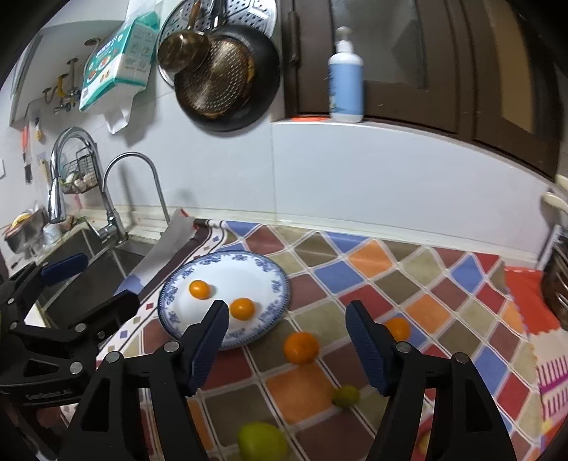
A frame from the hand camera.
How far away from the viewer does the blue-and-white plate at (277,284) sit (centimetres)?

34.9

Depth of the surface at (234,92) from the viewer (centimetres)?

29.4

Does the surface at (267,291) appear closer to the camera than the surface at (393,320) in this picture?

no

Who's farther from the camera here, the surface at (364,237) or the surface at (416,340)?

surface at (364,237)

How long would a straight line from the surface at (234,92) to the blue-and-white plate at (277,284) be (centimetres)?

33.1

